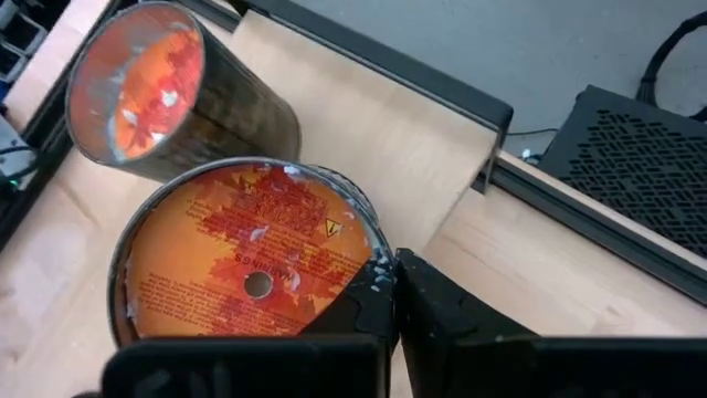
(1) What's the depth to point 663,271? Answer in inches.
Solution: Point 663,271 lies at roughly 10.6 in from the camera.
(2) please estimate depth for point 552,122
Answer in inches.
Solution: Point 552,122 sits 43.9 in from the camera.
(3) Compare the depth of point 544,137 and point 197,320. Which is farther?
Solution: Comparing how far point 544,137 and point 197,320 are from the camera, the farther is point 544,137.
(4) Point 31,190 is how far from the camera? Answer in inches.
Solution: Relative to the camera, point 31,190 sits at a depth of 19.1 in.
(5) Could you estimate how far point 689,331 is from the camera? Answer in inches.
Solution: From where the picture was taken, point 689,331 is about 10.5 in away.
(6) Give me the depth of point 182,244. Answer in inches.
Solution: Point 182,244 lies at roughly 4.8 in from the camera.
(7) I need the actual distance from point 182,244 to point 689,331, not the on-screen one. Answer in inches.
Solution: Taking depth into account, point 182,244 and point 689,331 are 13.8 in apart.
